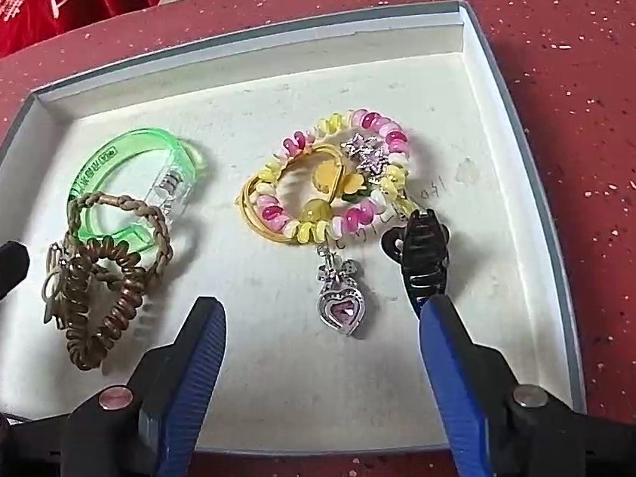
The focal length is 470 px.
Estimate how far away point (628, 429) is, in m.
0.068
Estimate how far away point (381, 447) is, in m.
0.147
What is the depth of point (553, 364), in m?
0.137
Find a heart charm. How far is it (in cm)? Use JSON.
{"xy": [342, 304], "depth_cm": 17.7}
